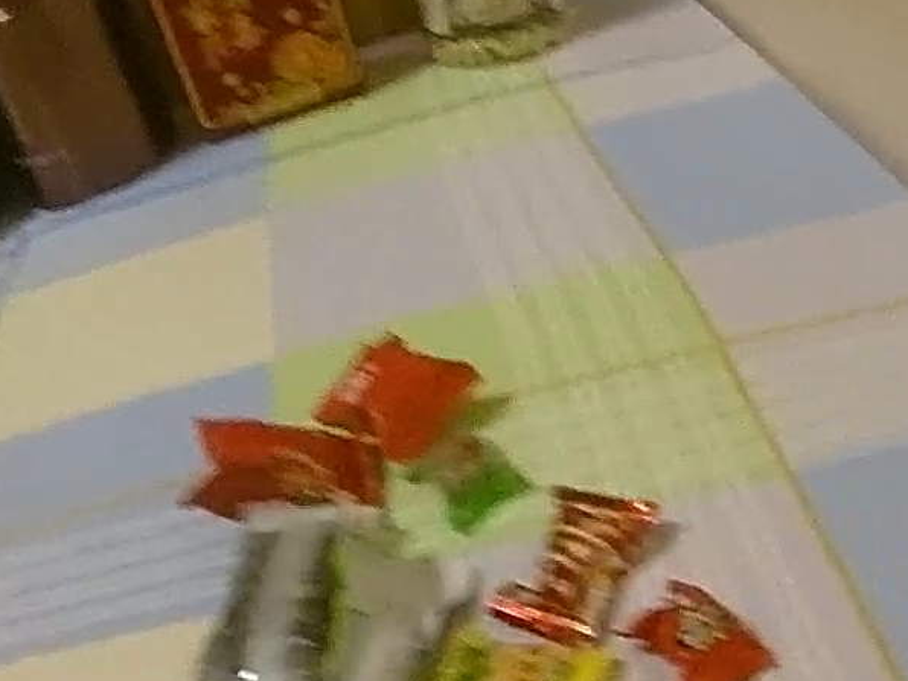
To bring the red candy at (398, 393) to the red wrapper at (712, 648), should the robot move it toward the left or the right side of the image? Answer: right
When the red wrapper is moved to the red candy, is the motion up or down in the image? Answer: up
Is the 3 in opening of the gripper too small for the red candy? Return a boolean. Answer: False
